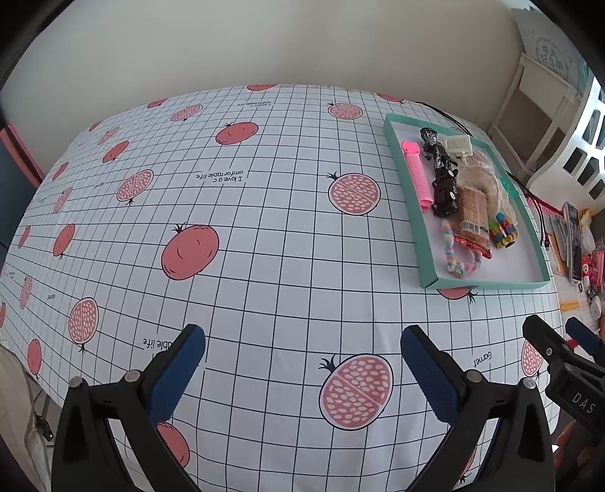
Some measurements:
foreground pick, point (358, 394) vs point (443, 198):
Point (358, 394).
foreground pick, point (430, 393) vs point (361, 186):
Point (430, 393).
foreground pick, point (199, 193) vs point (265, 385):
Point (265, 385).
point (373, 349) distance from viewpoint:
186mm.
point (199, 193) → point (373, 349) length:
260mm.
